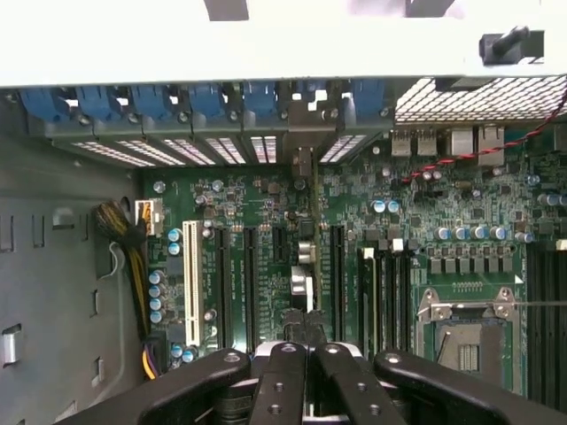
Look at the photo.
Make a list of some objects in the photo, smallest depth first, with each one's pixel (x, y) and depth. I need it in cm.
blue plastic clip: [100, 103]; 12.8 cm
blue plastic clip: [154, 102]; 12.8 cm
blue plastic clip: [368, 94]; 12.8 cm
blue plastic clip: [48, 104]; 12.8 cm
blue plastic clip: [207, 100]; 12.9 cm
blue plastic clip: [260, 98]; 12.9 cm
blue plastic clip: [307, 88]; 13.4 cm
black cable bundle: [111, 221]; 17.9 cm
white expansion slot: [191, 229]; 23.6 cm
blue capacitor: [174, 248]; 24.1 cm
blue capacitor: [174, 235]; 24.2 cm
black memory slot: [337, 233]; 24.3 cm
blue capacitor: [392, 206]; 24.4 cm
blue capacitor: [176, 351]; 24.5 cm
green motherboard: [432, 266]; 24.6 cm
black memory slot: [392, 260]; 24.7 cm
black memory slot: [251, 263]; 24.7 cm
black memory slot: [225, 337]; 24.7 cm
black memory slot: [405, 305]; 25.0 cm

